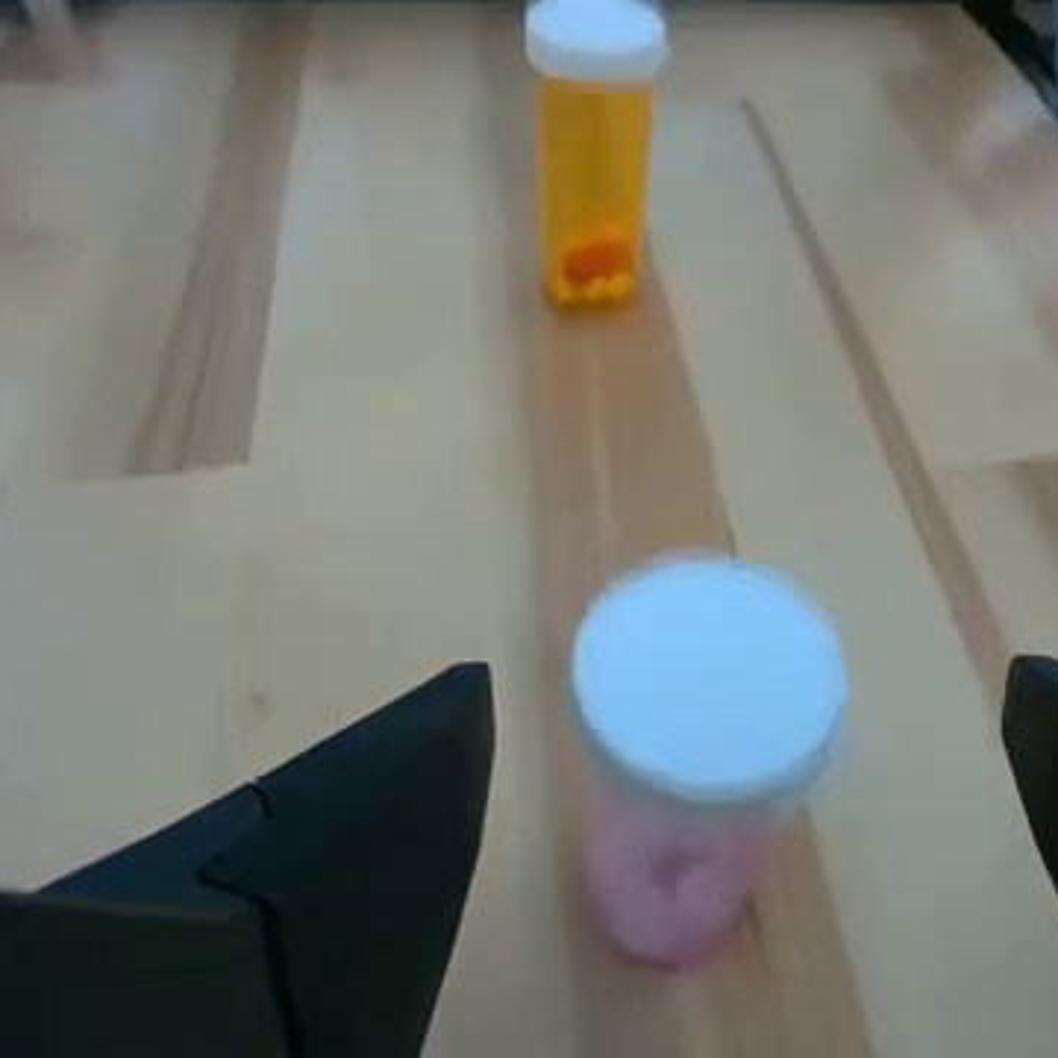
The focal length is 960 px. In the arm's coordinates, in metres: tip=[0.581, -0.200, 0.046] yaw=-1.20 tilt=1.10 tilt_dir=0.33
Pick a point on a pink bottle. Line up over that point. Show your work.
Pink bottle: at (697, 747)
Going straight down, the gripper lands at: (749, 703)
Gap right in the picture ~ -0.009 m
Gap up in the picture ~ -0.017 m
Picture right, in the arm's axes = (cos(yaw), sin(yaw)) = (cos(-1.20), sin(-1.20)) = (0.362, -0.932)
Picture up, in the arm's axes = (-sin(yaw), cos(yaw)) = (0.932, 0.362)
Move = gap right * picture right + gap up * picture up = -0.009 * (0.362, -0.932) + (-0.017) * (0.932, 0.362) = (-0.019, 0.002) m
Target = tip + move = (0.581, -0.200) + (-0.019, 0.002) = (0.562, -0.198) m
Length of the move = sqrt((-0.019)**2 + 0.002**2) = 0.019 m
Lined up to begin with (within 0.02 m)? 0.019 < 0.02, so yes
